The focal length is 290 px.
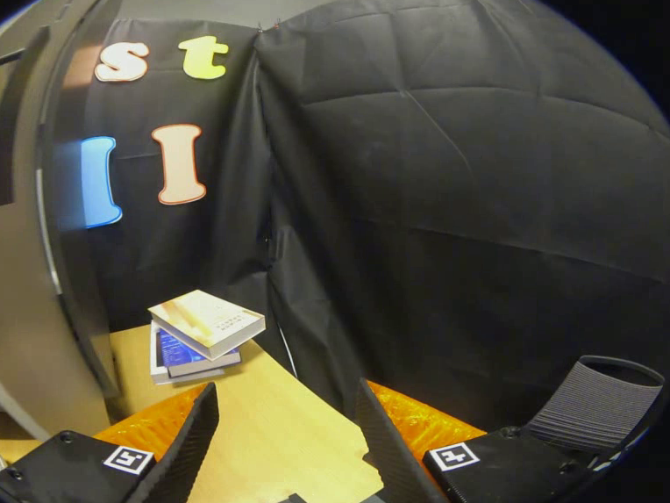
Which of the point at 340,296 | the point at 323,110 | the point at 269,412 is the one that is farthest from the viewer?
the point at 340,296

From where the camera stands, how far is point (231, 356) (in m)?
0.52

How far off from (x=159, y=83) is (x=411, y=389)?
1321 mm

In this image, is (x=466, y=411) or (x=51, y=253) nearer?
(x=51, y=253)

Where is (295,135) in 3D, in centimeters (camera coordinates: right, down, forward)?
(-10.5, -40.6, 78.7)

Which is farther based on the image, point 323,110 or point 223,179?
point 223,179

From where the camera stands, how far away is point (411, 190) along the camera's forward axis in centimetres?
60.1

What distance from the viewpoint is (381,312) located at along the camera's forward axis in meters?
0.73

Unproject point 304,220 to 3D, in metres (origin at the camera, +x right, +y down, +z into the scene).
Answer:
(-0.091, -0.107, 0.847)

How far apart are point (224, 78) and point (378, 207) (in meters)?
0.78

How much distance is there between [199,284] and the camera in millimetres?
830

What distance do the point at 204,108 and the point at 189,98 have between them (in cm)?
6.8

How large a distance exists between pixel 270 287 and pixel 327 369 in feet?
1.26

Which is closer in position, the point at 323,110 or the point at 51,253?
the point at 51,253

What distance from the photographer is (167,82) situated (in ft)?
2.07

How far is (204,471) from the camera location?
25.3 centimetres

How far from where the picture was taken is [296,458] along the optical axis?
0.32 meters

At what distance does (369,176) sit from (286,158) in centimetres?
32.1

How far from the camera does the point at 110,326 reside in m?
0.59

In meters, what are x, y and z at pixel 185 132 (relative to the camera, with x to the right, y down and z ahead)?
(-0.449, -0.444, 0.716)

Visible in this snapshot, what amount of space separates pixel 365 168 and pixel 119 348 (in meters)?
0.82

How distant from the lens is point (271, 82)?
80.2 cm

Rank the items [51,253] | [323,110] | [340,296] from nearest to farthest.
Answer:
[51,253], [323,110], [340,296]
